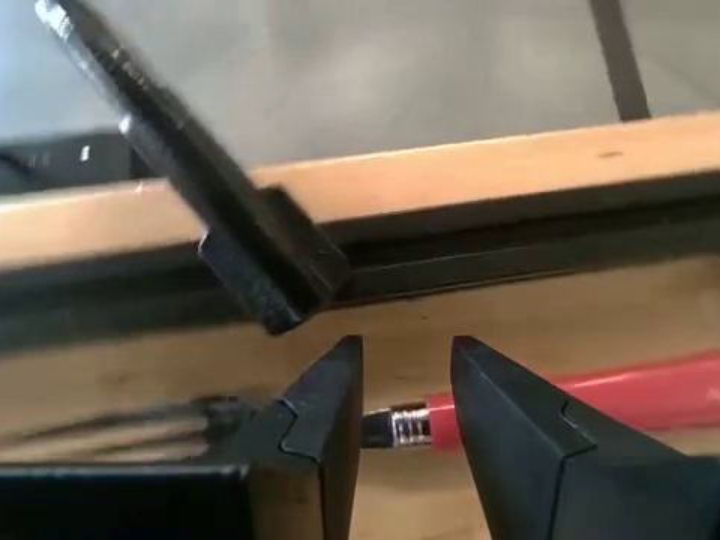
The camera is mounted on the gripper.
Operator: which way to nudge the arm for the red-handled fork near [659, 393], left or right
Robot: right
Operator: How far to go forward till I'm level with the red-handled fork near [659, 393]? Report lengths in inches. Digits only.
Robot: 0.3
